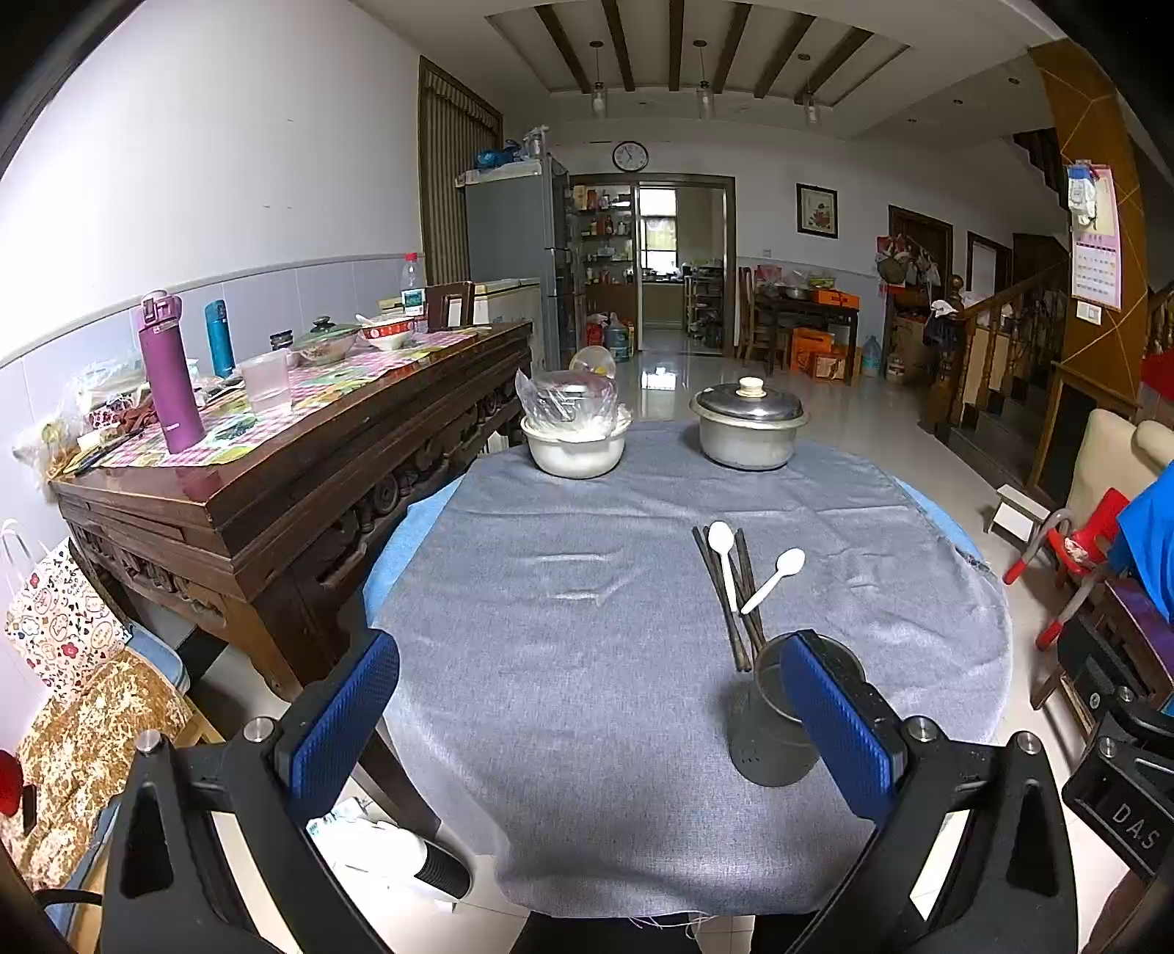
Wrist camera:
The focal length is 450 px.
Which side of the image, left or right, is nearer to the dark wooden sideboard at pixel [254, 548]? left
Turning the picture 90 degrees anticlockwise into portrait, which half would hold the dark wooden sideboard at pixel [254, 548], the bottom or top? bottom
